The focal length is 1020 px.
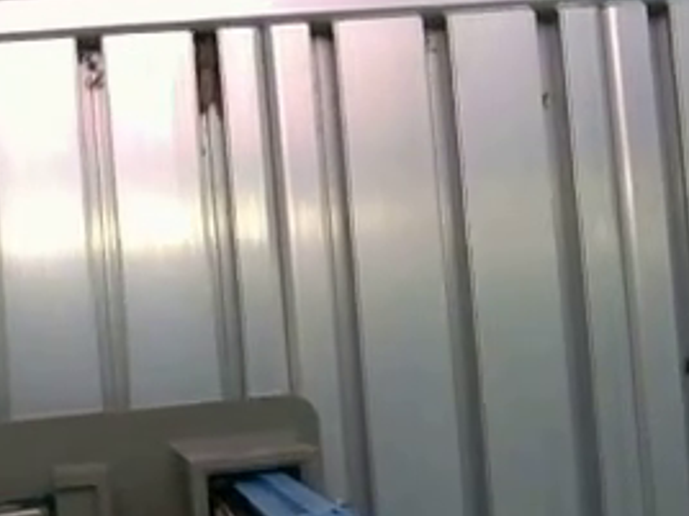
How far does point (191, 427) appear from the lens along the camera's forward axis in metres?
0.329

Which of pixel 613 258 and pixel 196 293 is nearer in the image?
pixel 196 293

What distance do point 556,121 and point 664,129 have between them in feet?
0.126

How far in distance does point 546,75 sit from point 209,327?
0.490ft

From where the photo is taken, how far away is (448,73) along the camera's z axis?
0.374 metres

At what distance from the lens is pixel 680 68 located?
390 millimetres

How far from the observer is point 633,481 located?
0.371 metres

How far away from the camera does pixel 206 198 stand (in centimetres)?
35.2

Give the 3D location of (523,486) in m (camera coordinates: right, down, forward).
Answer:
(0.060, 0.079, 0.362)

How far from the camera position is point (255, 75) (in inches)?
13.98

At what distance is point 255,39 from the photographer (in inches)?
14.02

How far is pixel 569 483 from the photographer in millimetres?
365

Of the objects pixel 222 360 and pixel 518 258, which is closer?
pixel 222 360

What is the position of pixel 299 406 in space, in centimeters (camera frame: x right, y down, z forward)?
(-1.5, 4.9, 33.9)

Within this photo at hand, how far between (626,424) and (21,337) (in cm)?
21.0

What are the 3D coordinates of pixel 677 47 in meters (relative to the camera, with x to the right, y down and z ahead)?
(0.114, -0.073, 0.390)

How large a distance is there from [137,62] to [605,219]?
0.171 m

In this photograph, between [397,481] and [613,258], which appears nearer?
[397,481]

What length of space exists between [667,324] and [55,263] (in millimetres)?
213

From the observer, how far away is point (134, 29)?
0.349 metres

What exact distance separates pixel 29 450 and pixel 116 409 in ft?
0.108
